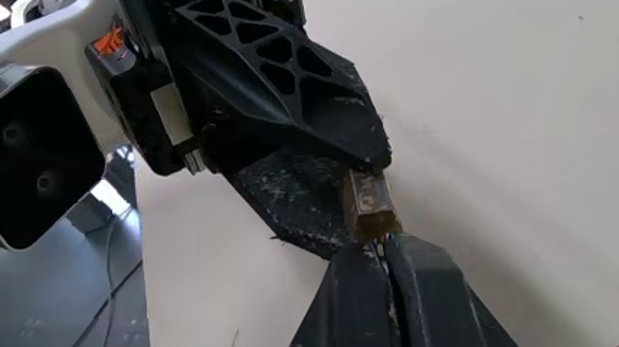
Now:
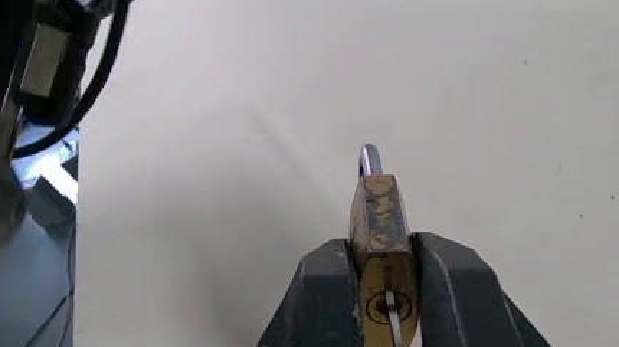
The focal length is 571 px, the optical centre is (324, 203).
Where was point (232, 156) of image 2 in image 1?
hidden
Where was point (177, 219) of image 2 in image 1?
[236, 200]
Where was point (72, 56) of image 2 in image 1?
moved
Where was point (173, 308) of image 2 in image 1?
[242, 283]
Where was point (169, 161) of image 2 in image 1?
hidden
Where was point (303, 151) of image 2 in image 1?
hidden
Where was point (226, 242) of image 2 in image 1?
hidden
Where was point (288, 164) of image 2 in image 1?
hidden
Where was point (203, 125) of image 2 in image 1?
hidden
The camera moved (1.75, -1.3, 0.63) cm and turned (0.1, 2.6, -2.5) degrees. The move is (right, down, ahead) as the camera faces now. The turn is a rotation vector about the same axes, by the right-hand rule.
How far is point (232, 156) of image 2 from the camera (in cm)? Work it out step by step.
Same point in image 1: hidden, so can't triangulate
Depth ~ 34.5 cm
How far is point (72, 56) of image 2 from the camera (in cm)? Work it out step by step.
Same point in image 1: it moved, so can't triangulate
Depth ~ 16.8 cm
